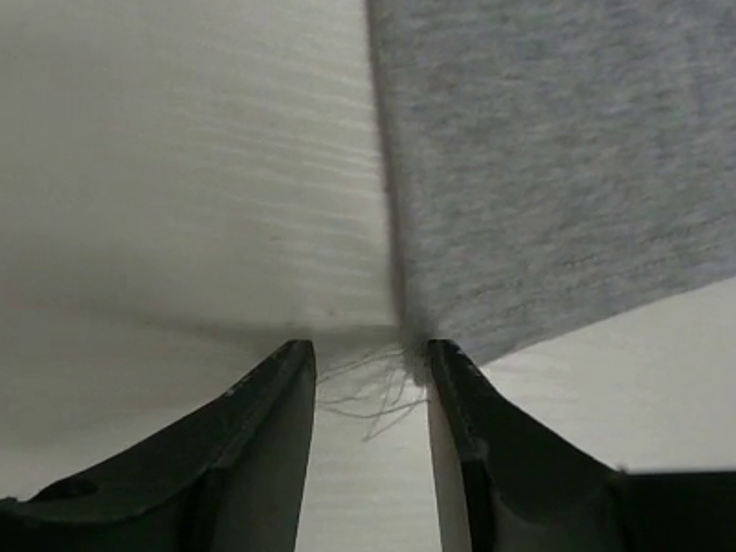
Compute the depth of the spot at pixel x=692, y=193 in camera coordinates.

About 6.6 in from the camera.

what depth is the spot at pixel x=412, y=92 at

Maybe 5.5 in.

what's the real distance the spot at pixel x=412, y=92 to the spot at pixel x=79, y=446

I'd say 3.9 in.

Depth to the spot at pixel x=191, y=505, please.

The depth is 2.8 in.

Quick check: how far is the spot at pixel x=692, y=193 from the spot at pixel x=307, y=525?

My estimate is 4.8 in.

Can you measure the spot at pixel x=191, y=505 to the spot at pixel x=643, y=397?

Approximately 5.8 in.

